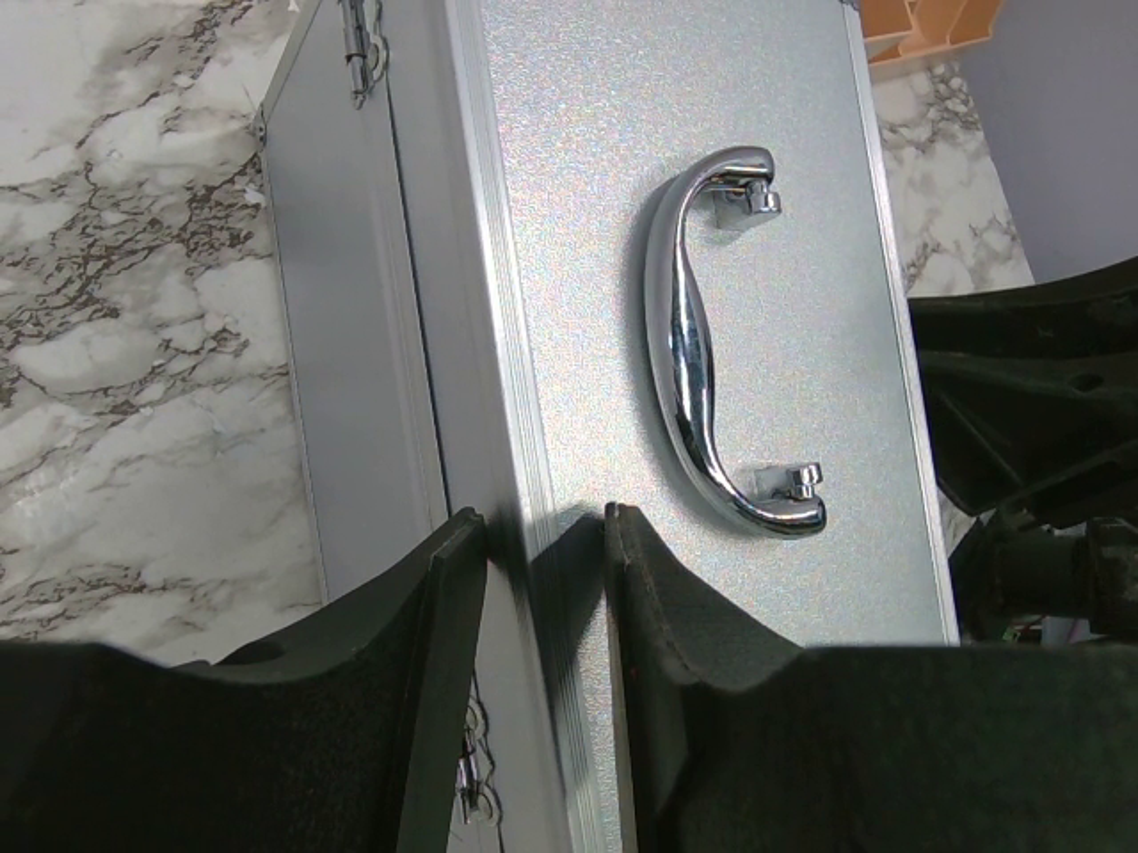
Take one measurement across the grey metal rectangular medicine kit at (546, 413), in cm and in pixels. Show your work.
Actual size: about 21.3 cm
Opposite edges: (304, 449), (913, 359)
Apparent size = sqrt((913 - 304)^2 + (449 - 359)^2) = 616 px
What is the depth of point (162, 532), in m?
0.237
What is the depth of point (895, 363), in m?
0.216
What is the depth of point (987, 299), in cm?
26.1
